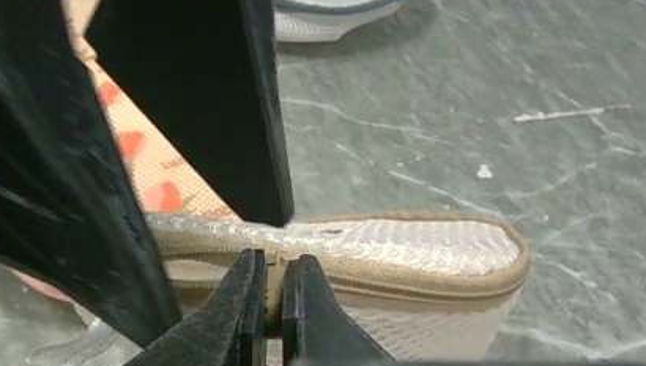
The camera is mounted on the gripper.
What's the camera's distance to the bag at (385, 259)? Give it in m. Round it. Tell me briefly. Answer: The distance from the camera to the bag at (385, 259) is 0.17 meters.
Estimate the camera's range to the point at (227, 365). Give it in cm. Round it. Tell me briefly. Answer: The point at (227, 365) has a depth from the camera of 8 centimeters.
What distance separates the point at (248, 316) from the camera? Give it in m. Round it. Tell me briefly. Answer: From the viewpoint of this photo, the point at (248, 316) is 0.10 meters away.
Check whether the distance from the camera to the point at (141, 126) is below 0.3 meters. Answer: No.
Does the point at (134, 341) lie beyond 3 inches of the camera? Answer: Yes.
